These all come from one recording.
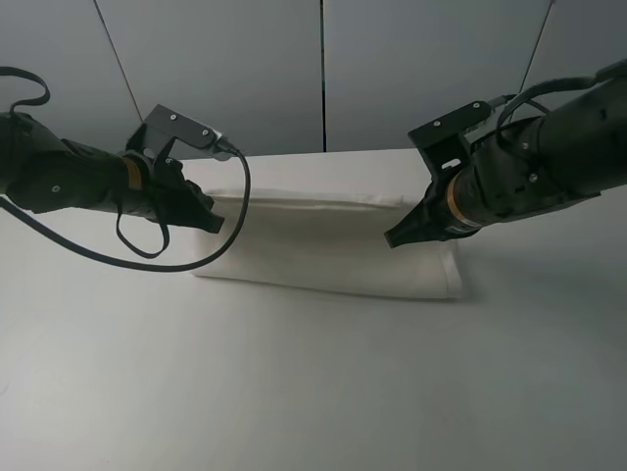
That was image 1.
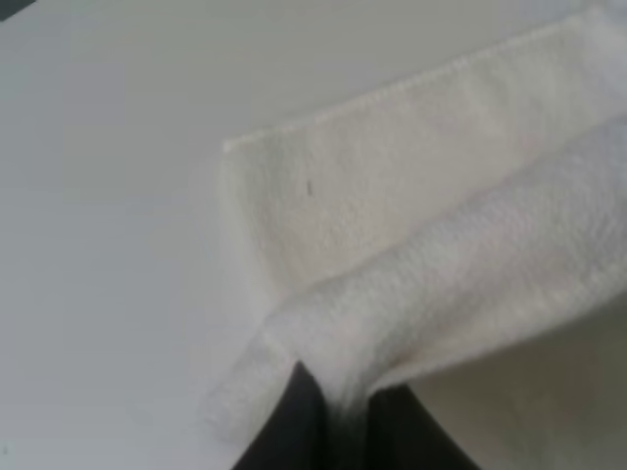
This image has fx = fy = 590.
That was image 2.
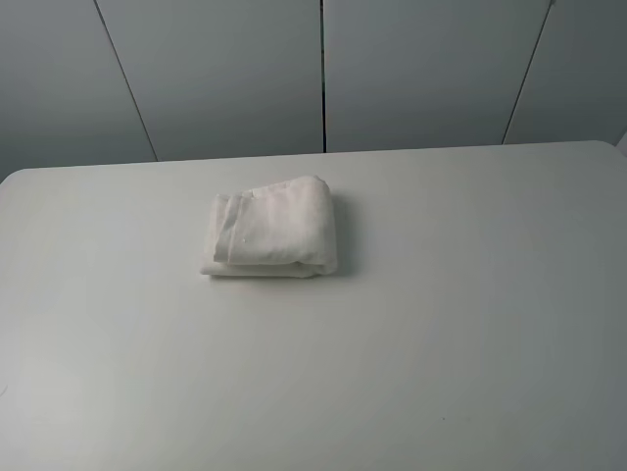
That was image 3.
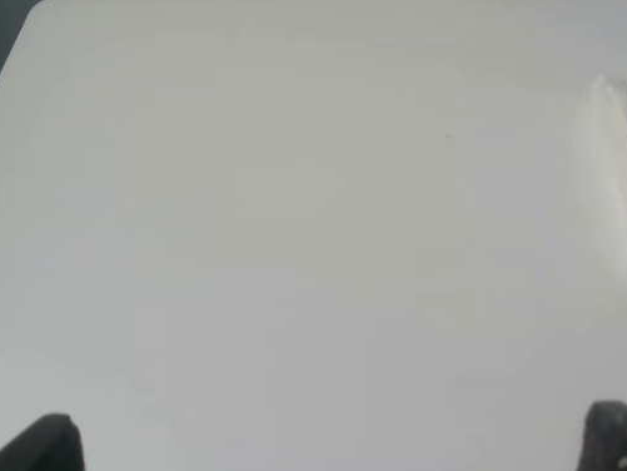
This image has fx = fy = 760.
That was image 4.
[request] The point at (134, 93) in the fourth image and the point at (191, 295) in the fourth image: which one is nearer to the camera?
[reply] the point at (191, 295) in the fourth image
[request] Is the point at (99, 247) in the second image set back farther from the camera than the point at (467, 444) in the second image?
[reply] yes
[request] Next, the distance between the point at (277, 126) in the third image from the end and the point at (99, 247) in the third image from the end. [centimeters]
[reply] 8.9 cm
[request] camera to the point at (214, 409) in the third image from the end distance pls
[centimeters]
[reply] 21.3 cm
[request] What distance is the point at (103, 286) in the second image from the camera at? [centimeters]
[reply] 23.9 cm
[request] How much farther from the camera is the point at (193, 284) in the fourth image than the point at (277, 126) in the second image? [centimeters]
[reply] 20.0 cm
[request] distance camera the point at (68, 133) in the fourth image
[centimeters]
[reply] 54.9 cm
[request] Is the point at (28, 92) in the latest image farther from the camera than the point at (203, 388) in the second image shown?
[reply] yes
